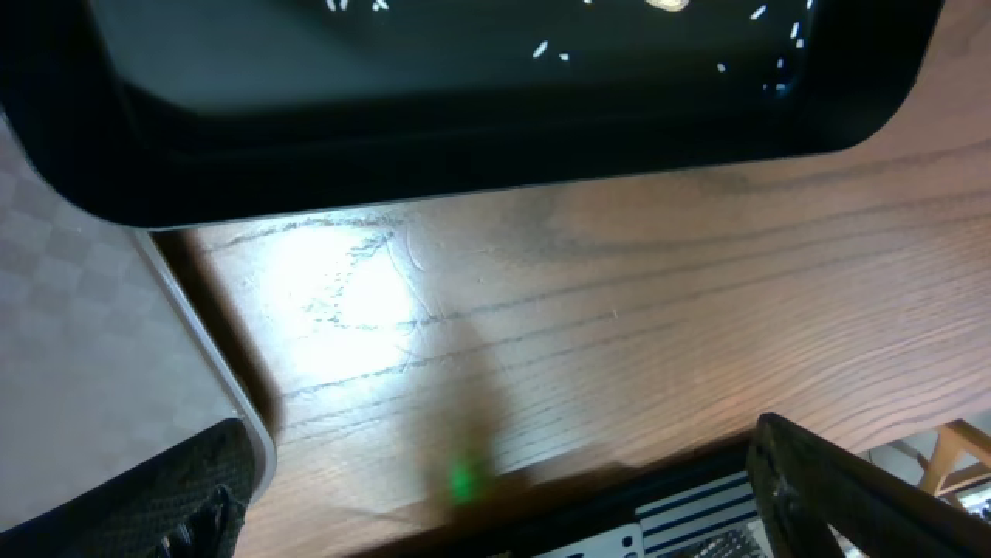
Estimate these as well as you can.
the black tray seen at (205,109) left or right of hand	left
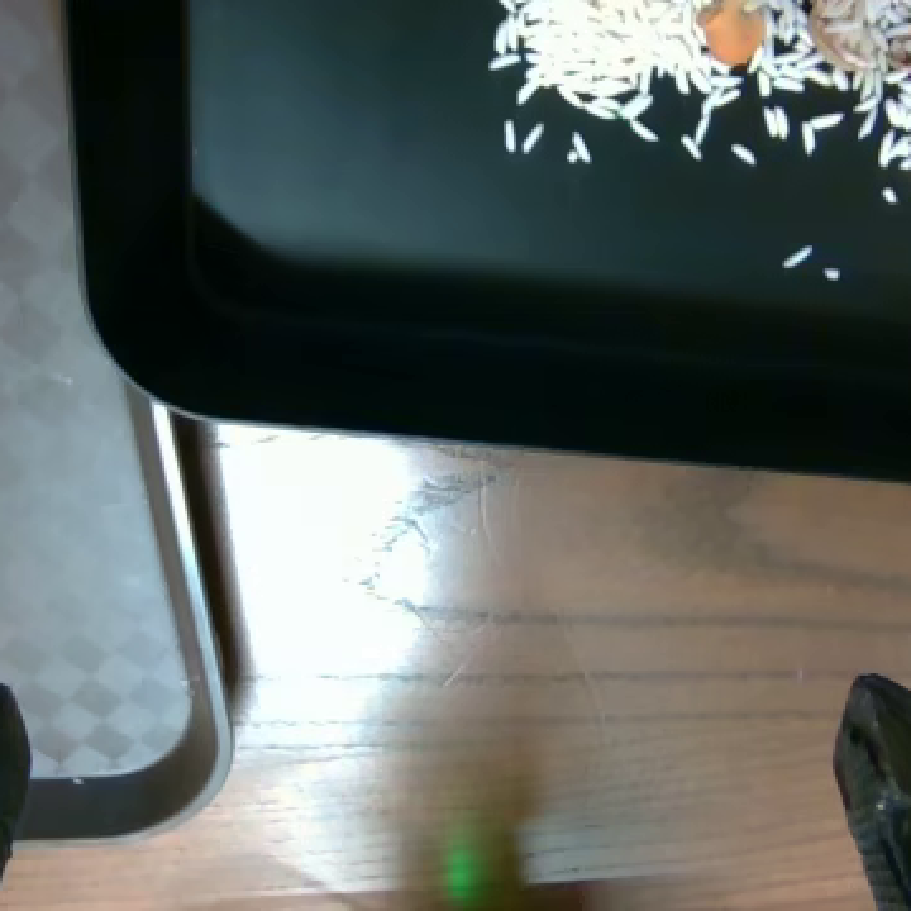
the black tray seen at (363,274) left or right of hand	left
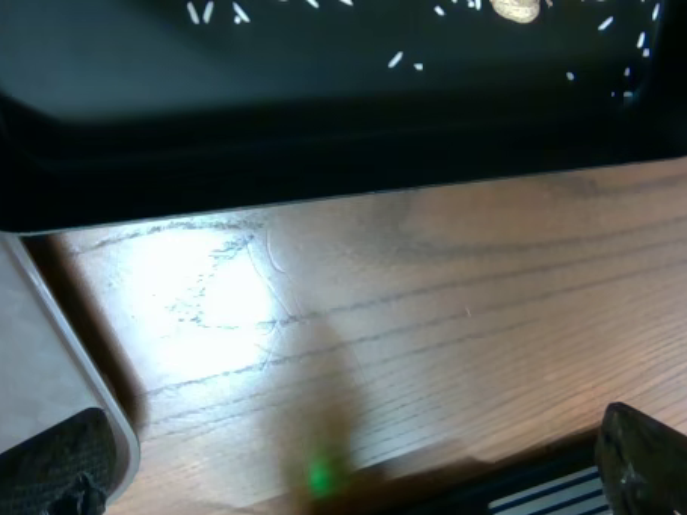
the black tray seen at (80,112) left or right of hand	left
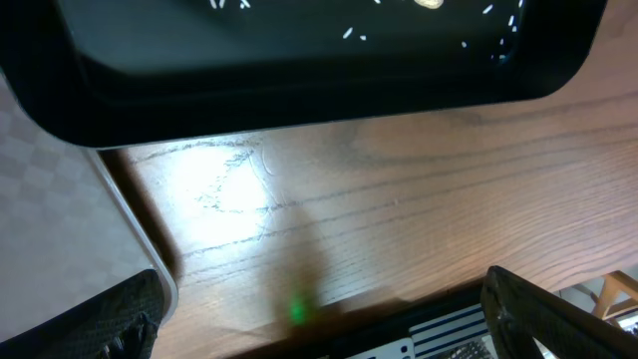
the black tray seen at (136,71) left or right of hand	left
